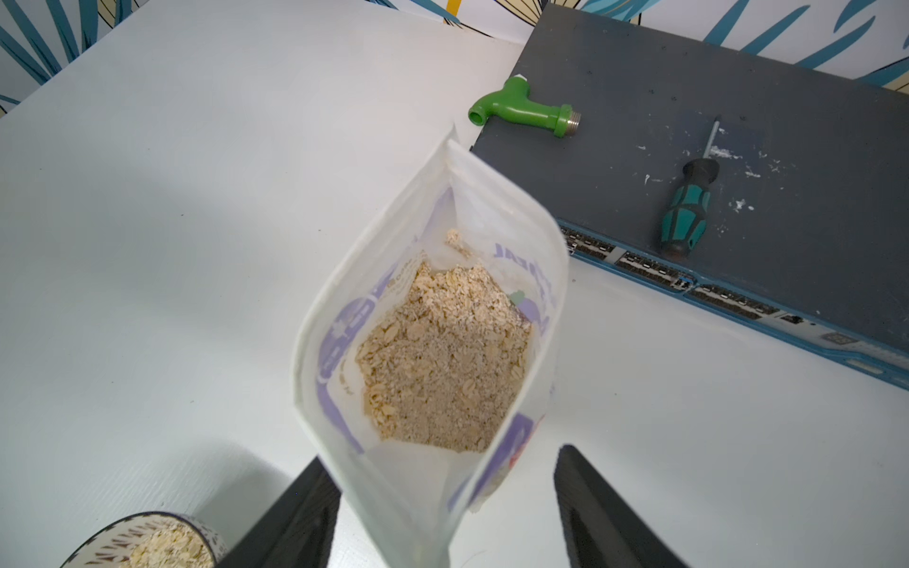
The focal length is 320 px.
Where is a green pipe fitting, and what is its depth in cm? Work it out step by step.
Pixel: (506, 103)
Edges: (482, 97), (573, 111)
Size in the image = sqrt((573 - 482)**2 + (111 - 97)**2) = 92 px
Physical size ~ 8.8 cm
Distance = focal length * physical size / size in the image = 320 * 8.8 / 92 = 30.6 cm
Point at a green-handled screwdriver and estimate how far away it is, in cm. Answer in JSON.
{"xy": [683, 226], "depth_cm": 25.0}
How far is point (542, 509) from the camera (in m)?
0.244
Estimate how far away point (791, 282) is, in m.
0.260
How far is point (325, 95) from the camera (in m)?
0.414
